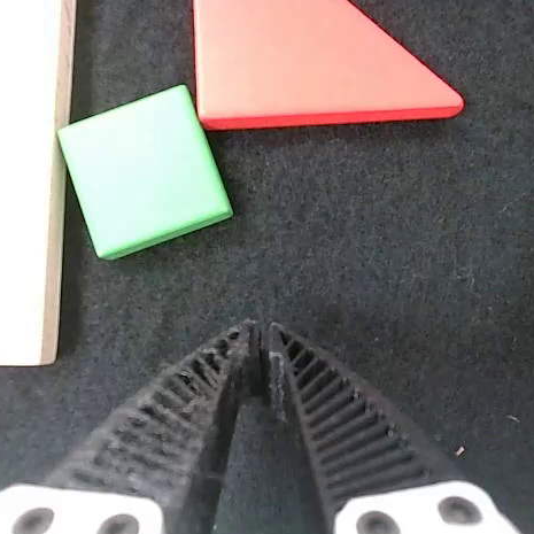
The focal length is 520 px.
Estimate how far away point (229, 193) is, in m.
0.15
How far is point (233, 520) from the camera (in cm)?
14.3
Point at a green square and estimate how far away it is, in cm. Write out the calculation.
Location: (142, 171)
Edge pixels: (119, 107), (167, 240)
Span in pixels = sqrt((167 - 119)^2 + (240 - 107)^2) = 141 px
True span ≈ 4.0 cm
Distance = focal length * true span / span in pixels = 520 * 4.0 / 141 = 14.8 cm
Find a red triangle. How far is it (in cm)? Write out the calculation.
Location: (299, 60)
Edge pixels: (194, 65), (418, 58)
Span in pixels = sqrt((418 - 194)^2 + (65 - 58)^2) = 224 px
True span ≈ 6.4 cm
Distance = focal length * true span / span in pixels = 520 * 6.4 / 224 = 14.9 cm
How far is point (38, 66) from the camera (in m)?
0.15
